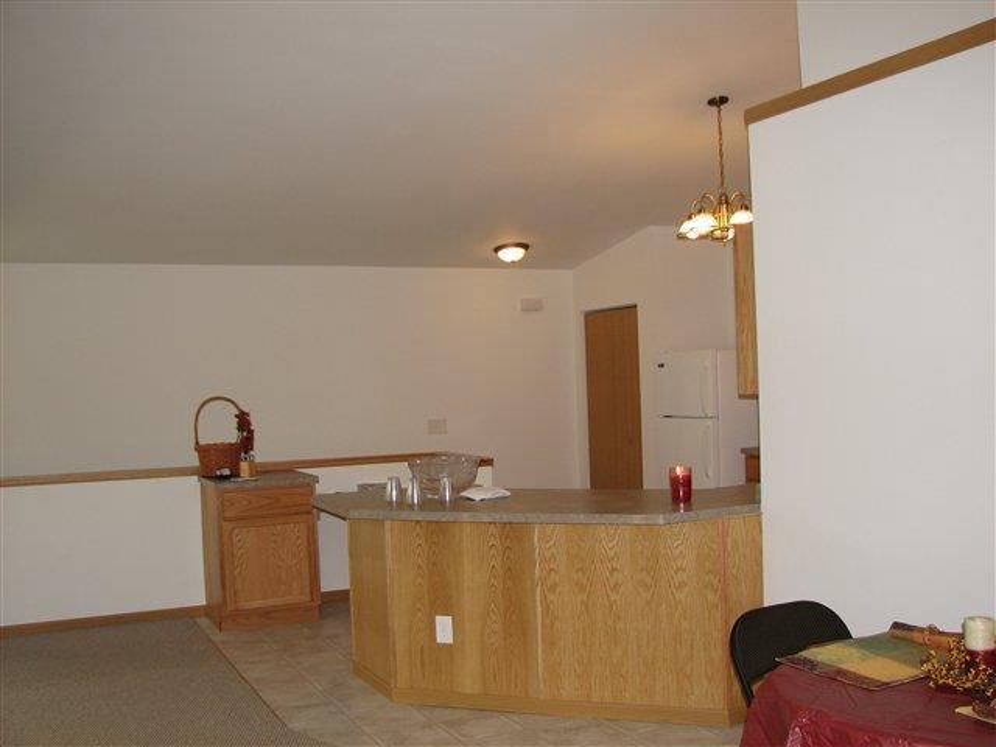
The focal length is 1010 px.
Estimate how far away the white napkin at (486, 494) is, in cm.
432.0
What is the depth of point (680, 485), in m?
3.977
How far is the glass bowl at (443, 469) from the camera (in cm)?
453.1
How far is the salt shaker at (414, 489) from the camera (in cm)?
430.5
